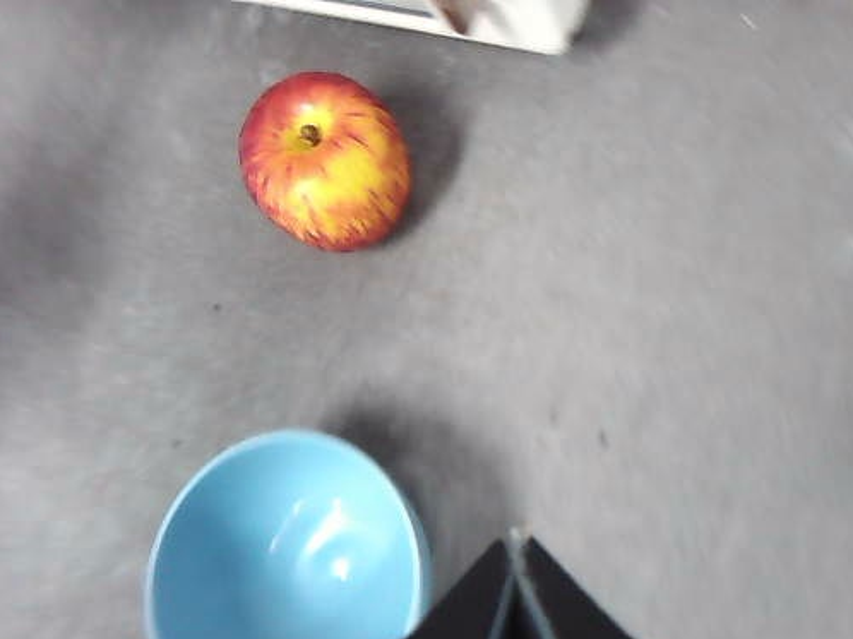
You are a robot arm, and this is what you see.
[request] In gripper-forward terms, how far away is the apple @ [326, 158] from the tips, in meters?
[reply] Roughly 0.233 meters.
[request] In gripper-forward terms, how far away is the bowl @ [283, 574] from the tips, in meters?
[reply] Roughly 0.198 meters.
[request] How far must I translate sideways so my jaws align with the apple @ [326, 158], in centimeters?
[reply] Left 8.2 centimeters.
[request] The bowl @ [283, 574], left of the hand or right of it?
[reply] Left.
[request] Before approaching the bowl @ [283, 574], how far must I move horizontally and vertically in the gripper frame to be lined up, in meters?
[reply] Left 0.111 meters, down 0.134 meters.
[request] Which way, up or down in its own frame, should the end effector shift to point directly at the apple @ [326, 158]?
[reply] Up.
